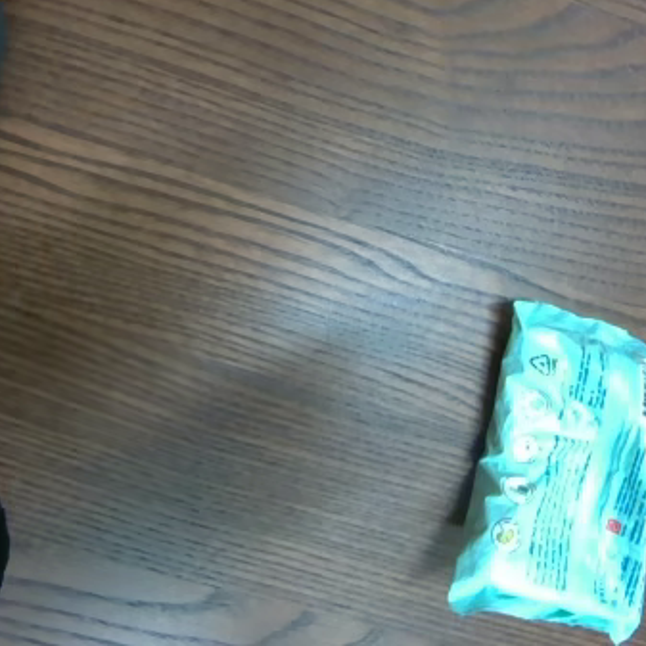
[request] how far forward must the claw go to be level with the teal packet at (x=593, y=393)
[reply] 13.9 cm
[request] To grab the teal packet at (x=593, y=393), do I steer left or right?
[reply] right
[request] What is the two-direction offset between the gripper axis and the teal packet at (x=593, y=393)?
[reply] right: 10.9 cm; down: 7.1 cm
